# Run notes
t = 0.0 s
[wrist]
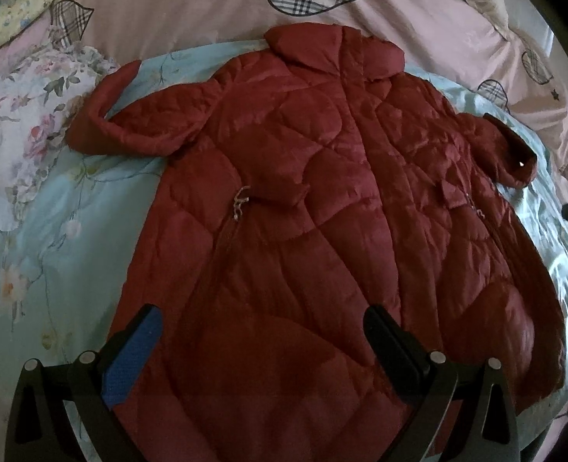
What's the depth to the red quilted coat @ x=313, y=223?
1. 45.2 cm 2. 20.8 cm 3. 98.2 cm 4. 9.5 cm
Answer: 2
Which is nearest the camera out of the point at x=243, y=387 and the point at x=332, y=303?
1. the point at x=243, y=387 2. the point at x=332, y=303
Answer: 1
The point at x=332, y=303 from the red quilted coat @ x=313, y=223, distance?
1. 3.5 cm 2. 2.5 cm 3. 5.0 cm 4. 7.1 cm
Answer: 4
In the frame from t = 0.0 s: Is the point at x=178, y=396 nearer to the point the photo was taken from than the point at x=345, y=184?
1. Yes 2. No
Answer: 1
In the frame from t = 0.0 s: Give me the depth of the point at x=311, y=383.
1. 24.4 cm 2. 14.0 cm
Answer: 2
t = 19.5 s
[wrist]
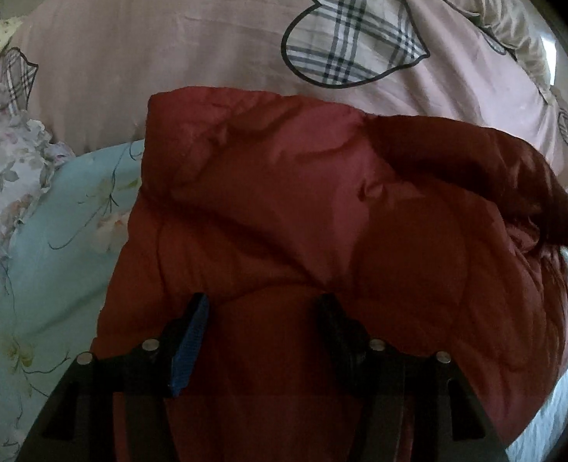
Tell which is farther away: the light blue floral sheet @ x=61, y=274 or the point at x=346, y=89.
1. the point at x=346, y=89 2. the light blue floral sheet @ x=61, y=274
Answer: 1
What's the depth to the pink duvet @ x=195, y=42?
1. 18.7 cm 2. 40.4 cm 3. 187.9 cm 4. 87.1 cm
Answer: 1
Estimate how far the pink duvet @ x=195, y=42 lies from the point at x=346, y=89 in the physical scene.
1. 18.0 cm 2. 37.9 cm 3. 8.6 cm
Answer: 1
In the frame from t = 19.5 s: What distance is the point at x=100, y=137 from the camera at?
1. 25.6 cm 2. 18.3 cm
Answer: 1
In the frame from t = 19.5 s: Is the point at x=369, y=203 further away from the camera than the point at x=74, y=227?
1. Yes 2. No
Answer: 2
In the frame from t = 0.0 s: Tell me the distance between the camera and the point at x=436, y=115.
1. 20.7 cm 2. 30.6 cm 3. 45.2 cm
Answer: 2
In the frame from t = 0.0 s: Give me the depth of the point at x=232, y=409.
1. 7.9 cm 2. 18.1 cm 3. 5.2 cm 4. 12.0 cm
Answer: 4
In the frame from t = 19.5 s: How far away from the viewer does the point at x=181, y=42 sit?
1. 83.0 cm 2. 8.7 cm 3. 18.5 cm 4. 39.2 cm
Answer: 3
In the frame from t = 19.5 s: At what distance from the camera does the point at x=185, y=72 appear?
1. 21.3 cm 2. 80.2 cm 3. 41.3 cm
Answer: 1
